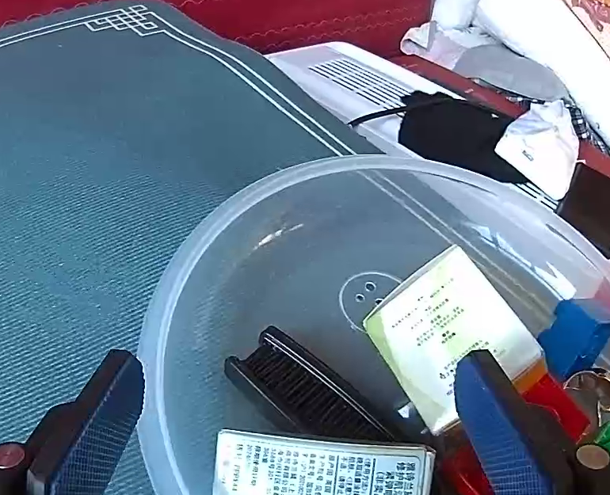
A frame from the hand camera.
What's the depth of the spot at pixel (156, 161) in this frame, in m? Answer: 0.28 meters
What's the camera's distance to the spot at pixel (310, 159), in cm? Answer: 30 centimeters
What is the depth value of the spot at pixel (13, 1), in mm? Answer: 436 millimeters
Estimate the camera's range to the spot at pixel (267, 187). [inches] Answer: 8 inches
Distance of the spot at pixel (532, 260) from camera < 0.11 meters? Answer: no
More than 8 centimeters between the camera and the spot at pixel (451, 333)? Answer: yes
